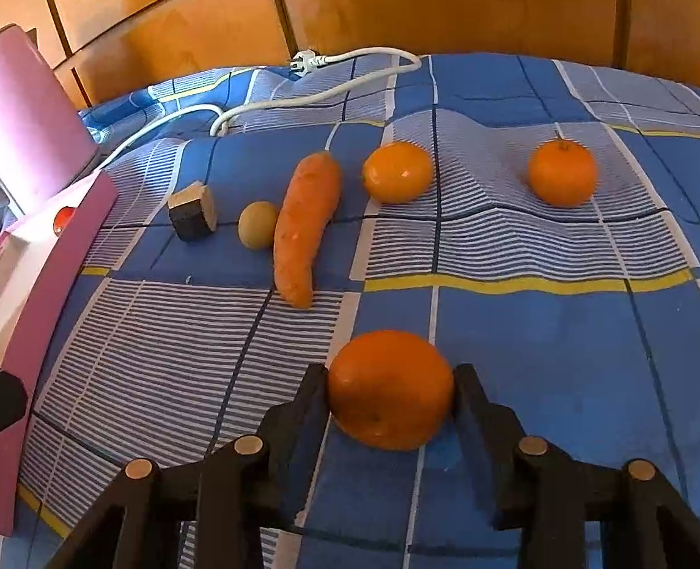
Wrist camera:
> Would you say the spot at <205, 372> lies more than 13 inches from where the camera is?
no
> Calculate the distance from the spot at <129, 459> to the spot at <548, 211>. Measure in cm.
Approximately 23.9 centimeters.
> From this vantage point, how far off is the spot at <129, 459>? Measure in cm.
I'd say 13.1 centimeters.
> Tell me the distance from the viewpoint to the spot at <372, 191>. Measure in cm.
It's roughly 20.3 centimeters from the lens.
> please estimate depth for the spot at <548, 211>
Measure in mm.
I'd estimate 179 millimeters.
